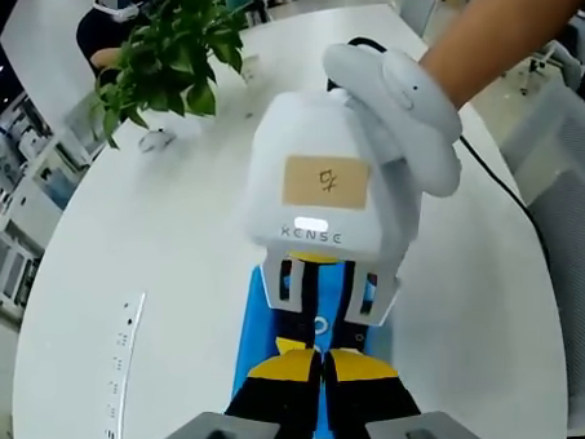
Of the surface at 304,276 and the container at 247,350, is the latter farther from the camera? Yes
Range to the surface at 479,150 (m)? 0.355
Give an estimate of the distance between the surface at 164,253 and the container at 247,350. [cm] 25.3
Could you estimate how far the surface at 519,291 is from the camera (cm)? 22.4
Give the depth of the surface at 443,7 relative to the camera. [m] 3.125
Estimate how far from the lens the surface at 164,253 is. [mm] 417
